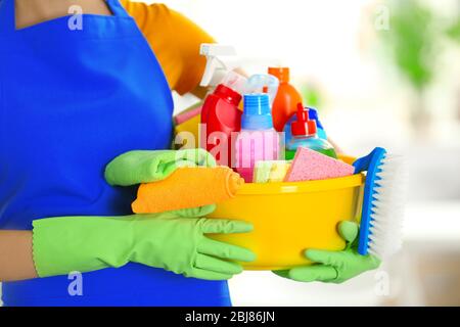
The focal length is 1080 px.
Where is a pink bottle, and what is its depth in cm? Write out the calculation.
Location: (256, 136)
Opposite edges: (249, 182), (261, 94)
Span in the image = sqrt((261 - 249)**2 + (182 - 94)**2) = 89 px
True span ~ 12.5 cm
Depth = focal length * true span / span in the image = 1080 * 12.5 / 89 = 151.7 cm
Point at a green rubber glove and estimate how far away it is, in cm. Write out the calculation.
Location: (139, 243)
Opposite edges: (33, 243), (254, 255)
Span in the image = sqrt((254 - 33)**2 + (255 - 243)**2) = 221 px
True span ~ 30.6 cm
Depth = focal length * true span / span in the image = 1080 * 30.6 / 221 = 149.5 cm
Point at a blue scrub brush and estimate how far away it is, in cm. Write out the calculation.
Location: (381, 203)
Opposite edges: (380, 259), (383, 149)
Span in the image = sqrt((383 - 380)**2 + (259 - 149)**2) = 110 px
True span ~ 15.4 cm
Depth = focal length * true span / span in the image = 1080 * 15.4 / 110 = 151.2 cm
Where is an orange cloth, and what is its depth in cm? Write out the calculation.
Location: (187, 190)
Opposite edges: (133, 202), (240, 178)
Span in the image = sqrt((240 - 133)**2 + (202 - 178)**2) = 110 px
True span ~ 14.6 cm
Depth = focal length * true span / span in the image = 1080 * 14.6 / 110 = 143.3 cm
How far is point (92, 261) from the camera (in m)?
1.488
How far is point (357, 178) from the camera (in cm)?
149.8
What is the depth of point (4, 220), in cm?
159.5
